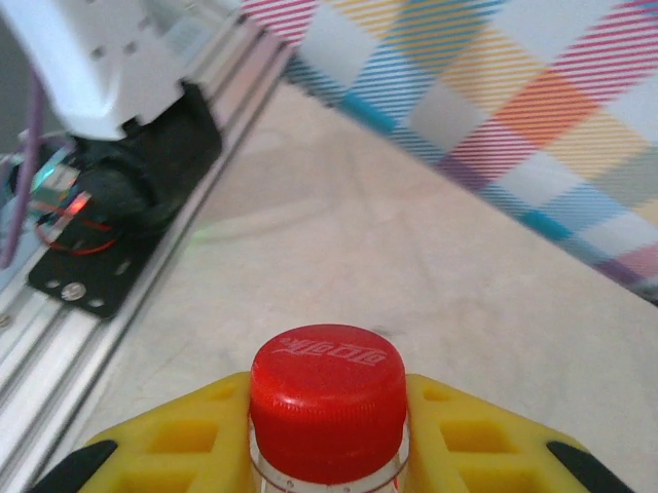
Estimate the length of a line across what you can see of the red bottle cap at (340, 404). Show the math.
Physical size ≈ 2.9 cm
Edge pixels: (251, 404), (406, 404)
Size in the image = 406 - 251 = 155 px
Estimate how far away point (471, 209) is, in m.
0.557
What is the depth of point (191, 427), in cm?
7.0
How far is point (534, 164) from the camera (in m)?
0.572
